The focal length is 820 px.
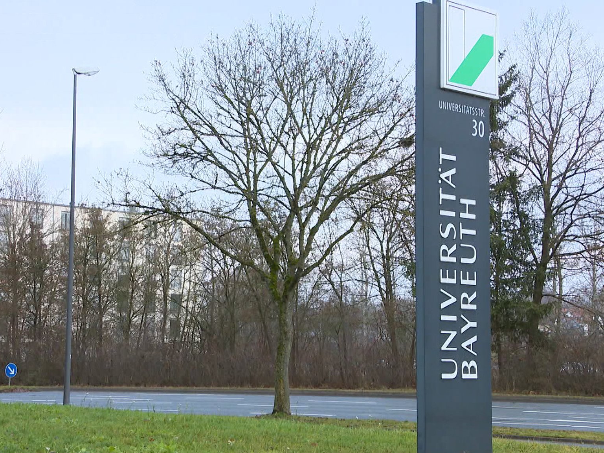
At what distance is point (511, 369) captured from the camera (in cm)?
3478

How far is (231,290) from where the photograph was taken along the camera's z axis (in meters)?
47.0

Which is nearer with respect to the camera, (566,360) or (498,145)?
(498,145)

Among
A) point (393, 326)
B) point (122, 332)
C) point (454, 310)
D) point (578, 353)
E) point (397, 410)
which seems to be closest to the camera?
point (454, 310)

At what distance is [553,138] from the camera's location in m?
35.2

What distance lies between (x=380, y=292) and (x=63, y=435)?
110 ft

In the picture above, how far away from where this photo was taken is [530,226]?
36209 millimetres

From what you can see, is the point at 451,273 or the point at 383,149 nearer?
the point at 451,273

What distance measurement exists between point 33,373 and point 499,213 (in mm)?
24810

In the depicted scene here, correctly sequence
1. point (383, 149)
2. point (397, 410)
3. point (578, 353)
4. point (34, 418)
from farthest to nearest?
point (578, 353) → point (397, 410) → point (383, 149) → point (34, 418)

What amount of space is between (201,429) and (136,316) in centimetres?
3944

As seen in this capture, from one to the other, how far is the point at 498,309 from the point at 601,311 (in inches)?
167

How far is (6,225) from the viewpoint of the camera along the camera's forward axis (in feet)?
150

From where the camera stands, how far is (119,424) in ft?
37.0

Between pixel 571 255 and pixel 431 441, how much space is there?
27495mm

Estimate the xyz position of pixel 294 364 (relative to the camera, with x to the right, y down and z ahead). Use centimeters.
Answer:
(-34, 672, 3997)

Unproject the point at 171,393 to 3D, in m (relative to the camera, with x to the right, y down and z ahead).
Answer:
(-5.68, 7.31, 35.84)

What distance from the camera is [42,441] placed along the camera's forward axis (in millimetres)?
9270

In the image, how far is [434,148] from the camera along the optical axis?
30.0 ft

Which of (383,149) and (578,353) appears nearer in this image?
(383,149)

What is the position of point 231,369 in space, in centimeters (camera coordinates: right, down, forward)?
(-356, 718, 4130)

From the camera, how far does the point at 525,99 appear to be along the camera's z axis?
35.8m

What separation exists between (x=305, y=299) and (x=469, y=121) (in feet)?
119
